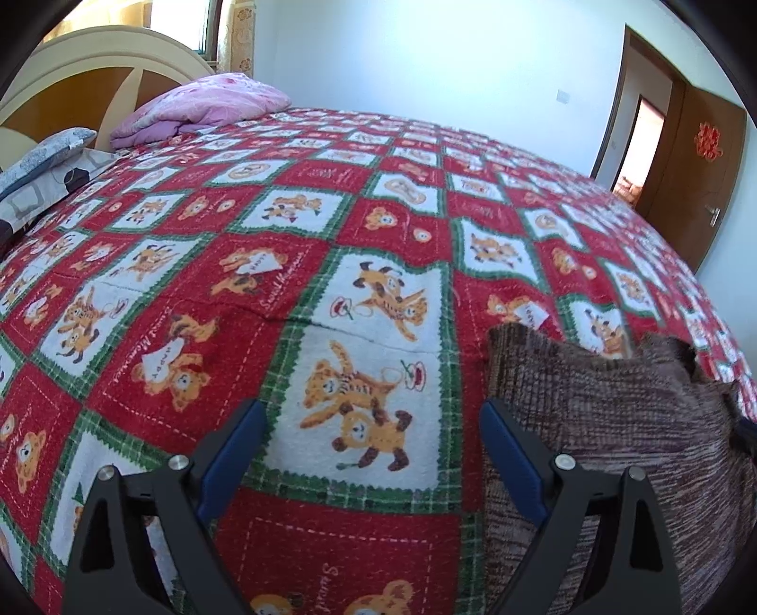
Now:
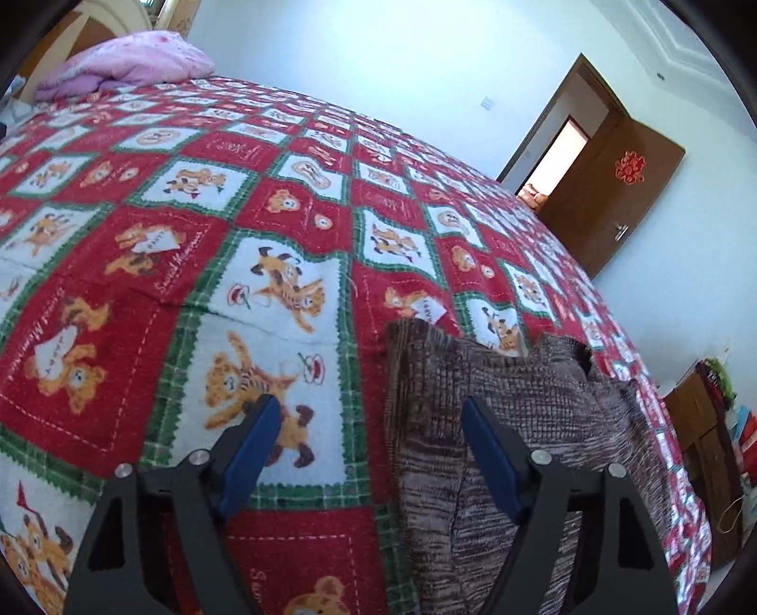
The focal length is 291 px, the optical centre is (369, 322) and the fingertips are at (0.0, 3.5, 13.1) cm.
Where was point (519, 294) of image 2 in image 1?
[622, 294]
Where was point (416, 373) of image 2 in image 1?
[508, 380]
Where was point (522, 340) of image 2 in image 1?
[626, 342]
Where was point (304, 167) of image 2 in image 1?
[397, 184]
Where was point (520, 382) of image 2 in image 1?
[621, 385]
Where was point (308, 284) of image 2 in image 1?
[410, 294]
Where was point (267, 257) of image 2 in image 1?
[368, 271]
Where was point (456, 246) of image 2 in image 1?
[556, 249]
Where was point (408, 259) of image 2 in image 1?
[509, 265]
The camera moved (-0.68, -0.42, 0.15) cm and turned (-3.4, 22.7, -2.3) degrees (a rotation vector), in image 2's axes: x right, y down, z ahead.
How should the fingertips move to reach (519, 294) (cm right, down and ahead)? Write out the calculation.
In image 1: (622, 294)
Lens distortion: too large to triangulate
Estimated depth ≈ 26.8 cm
Right of the camera ≈ 15.4 cm
Down from the camera ≈ -2.9 cm
From the fingertips = (right, down, depth) - fingertips = (15.4, -2.9, 26.8) - (0.0, 3.5, 13.1) = (15.4, -6.4, 13.7) cm
Would the fingertips close on that exact spot? no
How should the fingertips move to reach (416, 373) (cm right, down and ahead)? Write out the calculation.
In image 1: (508, 380)
Lens distortion: too large to triangulate
Estimated depth ≈ 12.5 cm
Right of the camera = (x - centre x) * depth / focal length = (416 - 369) * 12.5 / 291 = 2.0 cm
Down from the camera = (y - centre y) * depth / focal length = (373 - 322) * 12.5 / 291 = 2.2 cm
From the fingertips = (right, down, depth) - fingertips = (2.0, 2.2, 12.5) - (0.0, 3.5, 13.1) = (2.0, -1.3, -0.6) cm
Would the fingertips close on that exact spot? maybe
